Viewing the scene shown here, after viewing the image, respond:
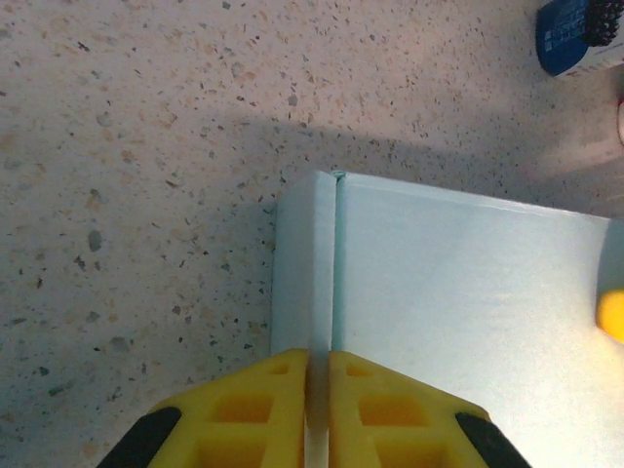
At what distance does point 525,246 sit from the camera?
0.131m

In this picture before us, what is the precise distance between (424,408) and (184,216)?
85mm

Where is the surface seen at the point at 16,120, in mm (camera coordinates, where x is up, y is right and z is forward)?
(28, -73, 93)

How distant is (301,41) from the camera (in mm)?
150

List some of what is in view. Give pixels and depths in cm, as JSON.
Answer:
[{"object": "paper box", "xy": [458, 293], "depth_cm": 11.5}]

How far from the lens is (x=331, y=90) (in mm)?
157

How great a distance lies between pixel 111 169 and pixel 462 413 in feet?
0.337

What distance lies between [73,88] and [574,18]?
1.059ft

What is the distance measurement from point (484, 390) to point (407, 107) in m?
0.131

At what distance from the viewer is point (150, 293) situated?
0.108m

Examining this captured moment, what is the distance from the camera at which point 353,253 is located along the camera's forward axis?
10.1 cm

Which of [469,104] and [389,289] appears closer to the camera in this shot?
[389,289]

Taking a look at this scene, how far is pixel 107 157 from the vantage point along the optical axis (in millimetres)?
105

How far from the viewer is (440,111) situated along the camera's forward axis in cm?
20.3

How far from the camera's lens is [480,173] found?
22.1 cm

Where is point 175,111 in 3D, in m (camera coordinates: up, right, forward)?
(0.038, -0.042, 0.117)

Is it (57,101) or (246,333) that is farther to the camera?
(246,333)

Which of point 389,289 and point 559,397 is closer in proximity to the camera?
point 389,289
